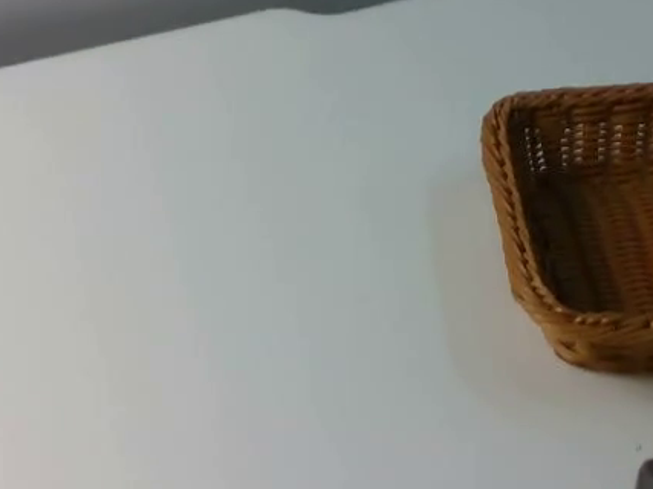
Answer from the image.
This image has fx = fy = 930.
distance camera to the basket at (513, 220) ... 514 mm
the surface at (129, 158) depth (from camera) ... 669 mm
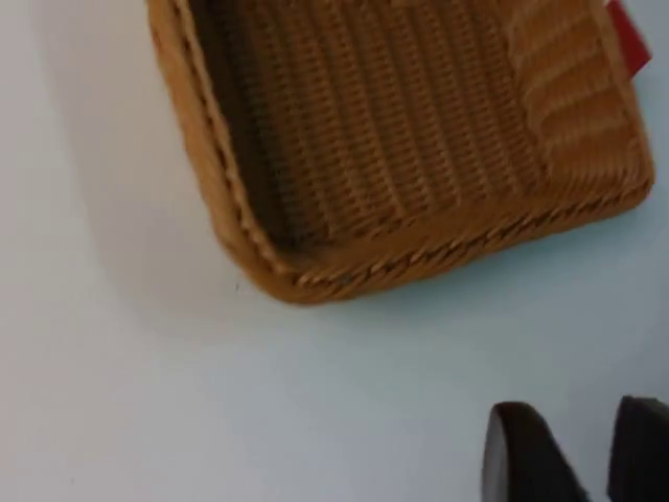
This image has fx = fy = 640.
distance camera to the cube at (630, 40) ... 426 mm
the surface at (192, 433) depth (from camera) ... 282 mm
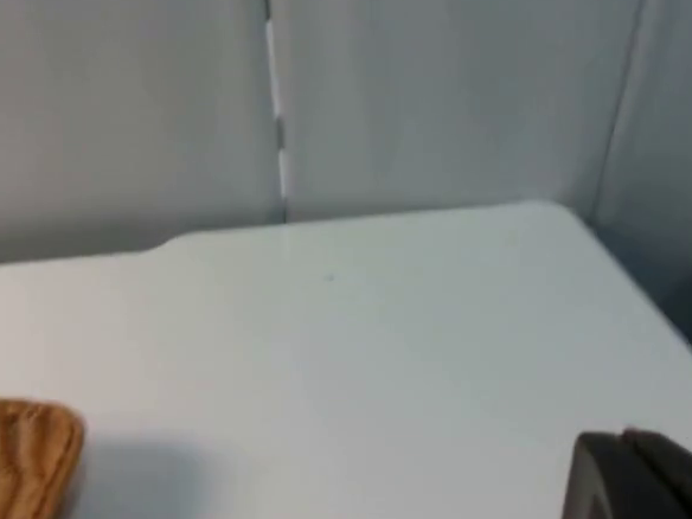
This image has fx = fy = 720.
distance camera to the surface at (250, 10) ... 751 mm
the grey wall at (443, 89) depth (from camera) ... 835 mm
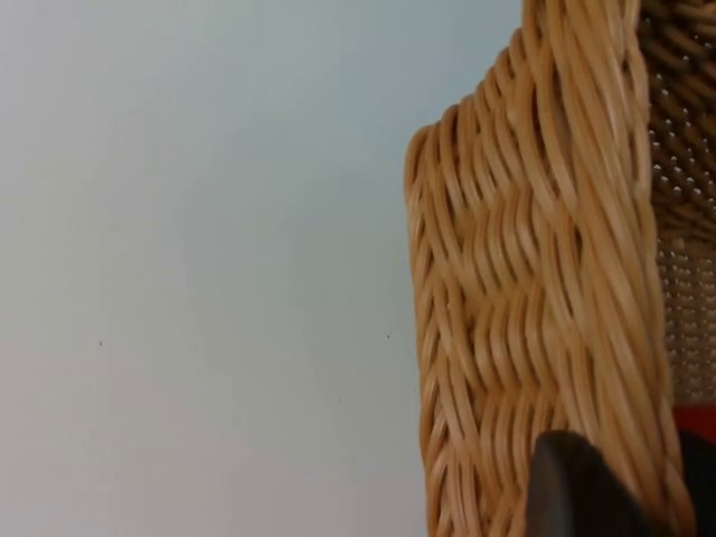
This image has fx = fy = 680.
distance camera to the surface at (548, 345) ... 129 mm
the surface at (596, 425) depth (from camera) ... 113 mm
